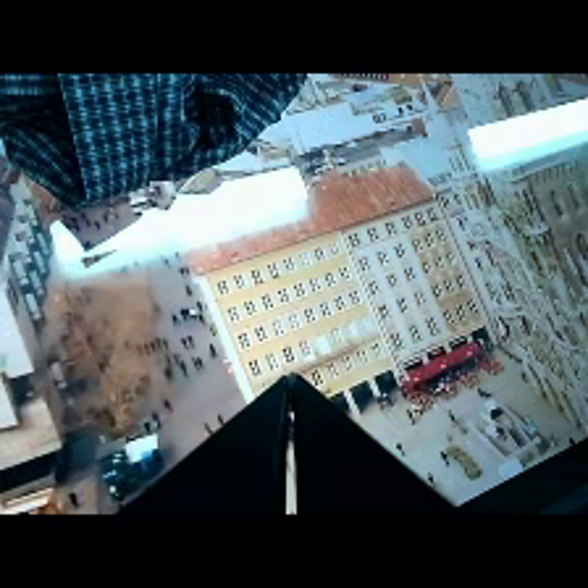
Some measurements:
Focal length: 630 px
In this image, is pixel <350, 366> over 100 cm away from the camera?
No.
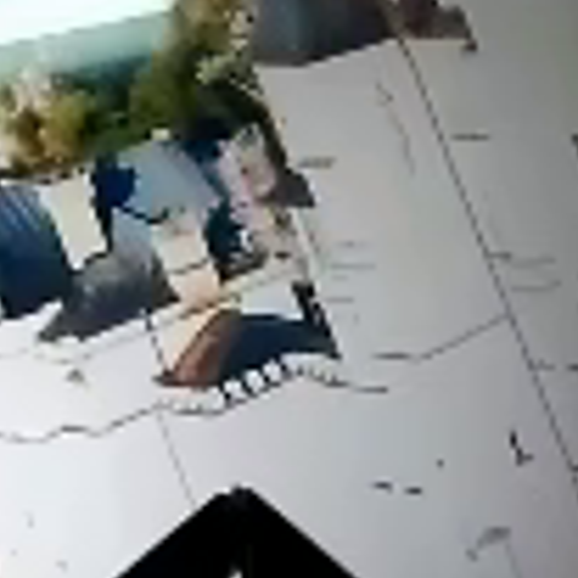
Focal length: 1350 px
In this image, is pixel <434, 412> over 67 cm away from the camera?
No.
